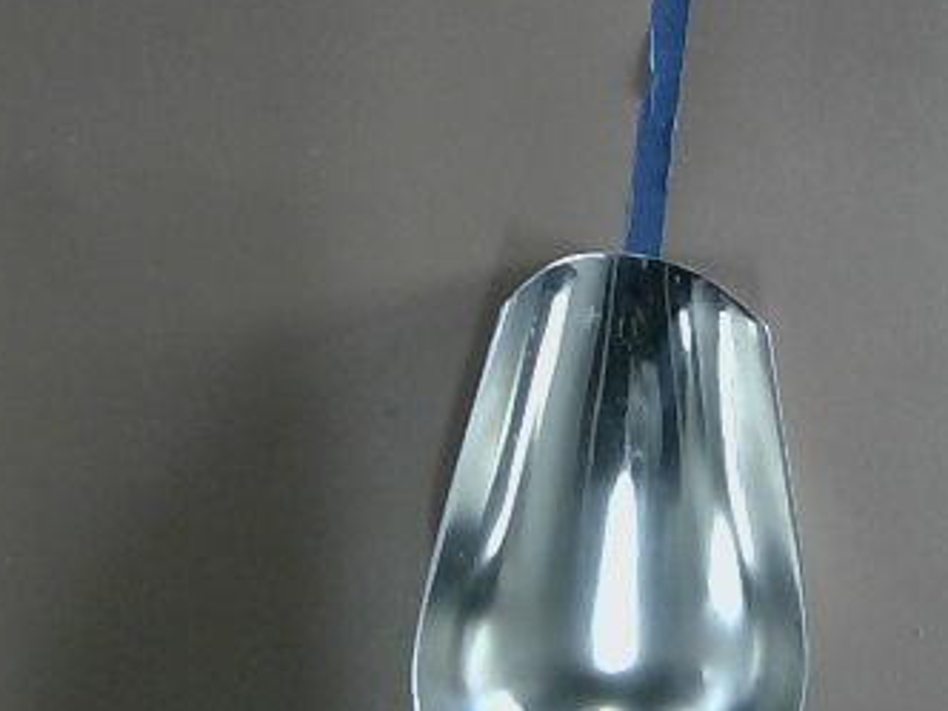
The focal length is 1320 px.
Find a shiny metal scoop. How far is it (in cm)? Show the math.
Position in the image: (609, 669)
Edge pixels: (435, 553), (795, 553)
Size in pixels = 795 - 435 = 360 px
Physical size: about 9.1 cm
Depth = focal length * physical size / size in pixels = 1320 * 9.1 / 360 = 33.4 cm
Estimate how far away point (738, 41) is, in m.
0.353
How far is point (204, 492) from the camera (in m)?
0.348
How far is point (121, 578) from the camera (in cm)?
34.7
